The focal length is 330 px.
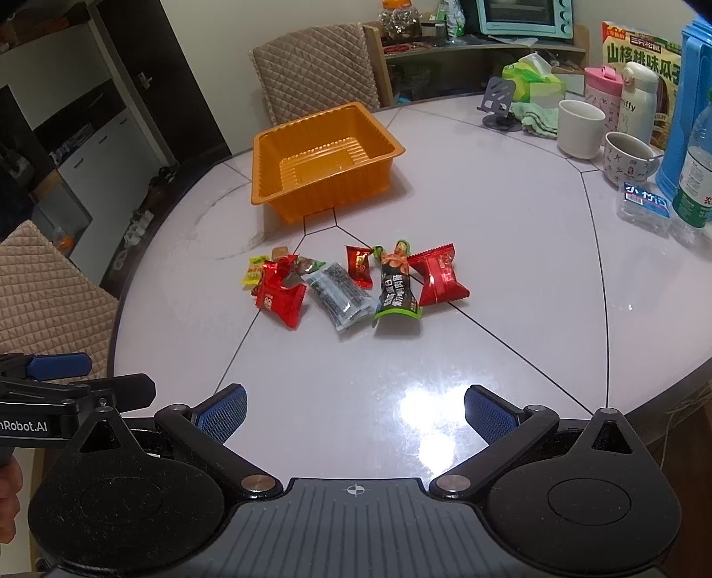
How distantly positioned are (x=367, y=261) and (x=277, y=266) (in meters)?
0.10

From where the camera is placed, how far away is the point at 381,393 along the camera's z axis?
295 mm

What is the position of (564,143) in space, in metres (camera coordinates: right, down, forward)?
(0.353, -0.278, 0.432)

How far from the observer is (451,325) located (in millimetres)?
317

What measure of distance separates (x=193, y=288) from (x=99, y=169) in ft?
7.92

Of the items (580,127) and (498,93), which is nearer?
(580,127)

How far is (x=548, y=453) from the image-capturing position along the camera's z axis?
2.94 inches

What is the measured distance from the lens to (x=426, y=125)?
0.58 meters

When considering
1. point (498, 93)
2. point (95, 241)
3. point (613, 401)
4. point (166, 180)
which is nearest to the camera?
point (613, 401)

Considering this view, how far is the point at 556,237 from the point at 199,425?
0.41 meters

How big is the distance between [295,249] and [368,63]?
1031 mm

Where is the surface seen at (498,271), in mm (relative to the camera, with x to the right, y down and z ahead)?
(157, -39, 342)

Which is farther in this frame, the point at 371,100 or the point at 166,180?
the point at 166,180

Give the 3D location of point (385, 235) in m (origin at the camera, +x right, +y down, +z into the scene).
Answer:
(0.038, -0.091, 0.413)

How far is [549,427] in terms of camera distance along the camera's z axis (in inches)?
2.91

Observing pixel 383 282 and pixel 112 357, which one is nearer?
pixel 383 282

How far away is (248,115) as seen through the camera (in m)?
1.33

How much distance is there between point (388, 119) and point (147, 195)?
105.58 inches

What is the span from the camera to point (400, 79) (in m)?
1.20

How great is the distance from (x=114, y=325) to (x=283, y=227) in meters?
0.34

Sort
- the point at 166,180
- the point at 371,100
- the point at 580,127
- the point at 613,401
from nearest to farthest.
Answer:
the point at 613,401, the point at 580,127, the point at 371,100, the point at 166,180

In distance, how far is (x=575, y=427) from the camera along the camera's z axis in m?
0.07

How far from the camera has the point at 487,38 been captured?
0.88 m
